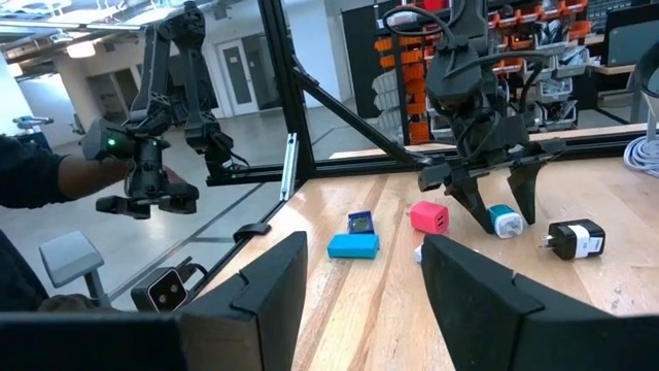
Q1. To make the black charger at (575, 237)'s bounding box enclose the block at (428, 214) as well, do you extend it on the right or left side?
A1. left

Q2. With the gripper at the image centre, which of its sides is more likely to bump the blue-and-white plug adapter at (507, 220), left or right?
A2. right

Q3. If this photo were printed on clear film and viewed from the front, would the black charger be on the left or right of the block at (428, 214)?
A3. right

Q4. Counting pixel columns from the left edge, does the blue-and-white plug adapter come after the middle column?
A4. yes

